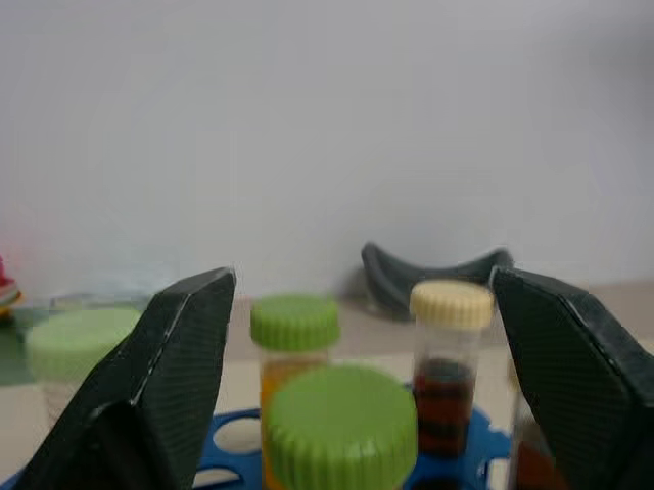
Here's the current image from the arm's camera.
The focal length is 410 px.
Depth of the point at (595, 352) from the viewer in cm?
6.3 cm

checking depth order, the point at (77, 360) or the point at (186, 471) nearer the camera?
The point at (186, 471)

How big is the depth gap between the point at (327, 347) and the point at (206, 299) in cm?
8.0 cm

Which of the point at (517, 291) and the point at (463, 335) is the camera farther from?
The point at (463, 335)

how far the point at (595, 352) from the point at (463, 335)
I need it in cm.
11.7 cm

